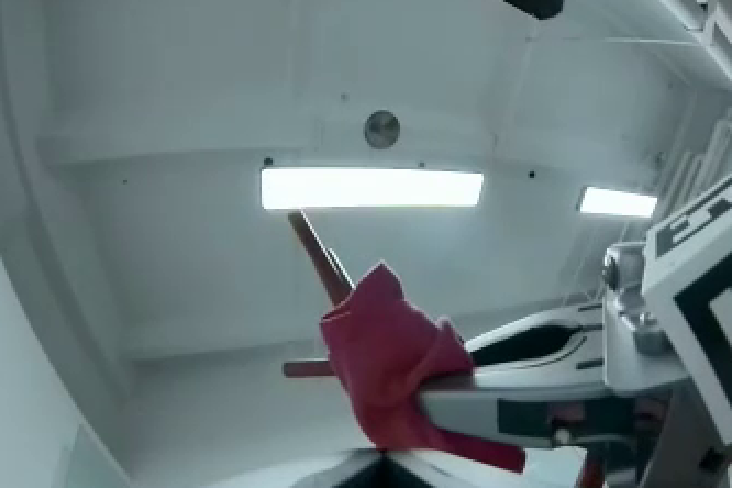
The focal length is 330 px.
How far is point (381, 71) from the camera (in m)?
1.478
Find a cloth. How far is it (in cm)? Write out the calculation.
Pixel: (383, 346)
Edge pixels: (357, 418), (469, 357)
Apparent size = √((469 − 357)² + (418 − 357)²) = 128 px
Real size ≈ 6.9 cm
Depth = focal length × real size ÷ apparent size = 330 × 6.9 ÷ 128 = 17.8 cm
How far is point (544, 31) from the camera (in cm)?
155.7
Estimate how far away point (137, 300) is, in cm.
177.8
